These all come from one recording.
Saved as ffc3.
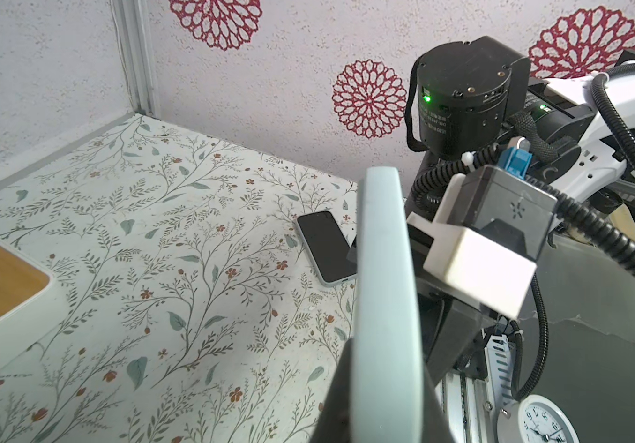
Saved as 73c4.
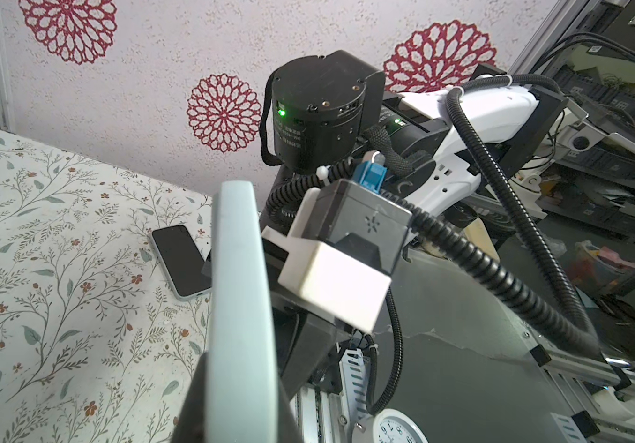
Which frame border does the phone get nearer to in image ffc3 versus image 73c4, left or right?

right

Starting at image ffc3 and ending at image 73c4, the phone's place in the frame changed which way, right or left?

left

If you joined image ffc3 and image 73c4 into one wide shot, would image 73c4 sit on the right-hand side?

yes

